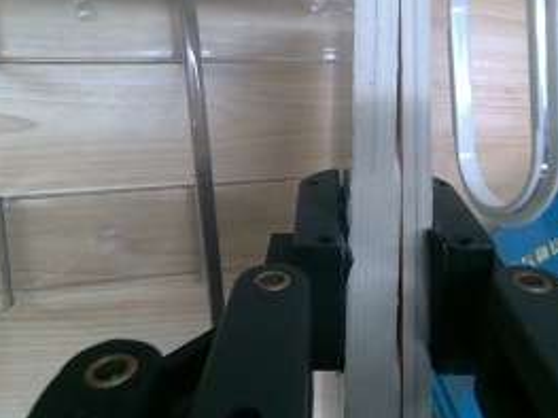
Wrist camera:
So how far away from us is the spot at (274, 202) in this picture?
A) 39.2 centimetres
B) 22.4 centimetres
B
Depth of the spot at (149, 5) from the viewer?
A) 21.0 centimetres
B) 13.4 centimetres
A
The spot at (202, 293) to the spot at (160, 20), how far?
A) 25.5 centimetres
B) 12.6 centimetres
B
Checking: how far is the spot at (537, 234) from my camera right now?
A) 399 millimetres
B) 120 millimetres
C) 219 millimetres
C
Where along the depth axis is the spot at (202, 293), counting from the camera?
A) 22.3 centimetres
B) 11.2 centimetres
A
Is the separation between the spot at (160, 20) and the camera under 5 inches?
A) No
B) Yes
A
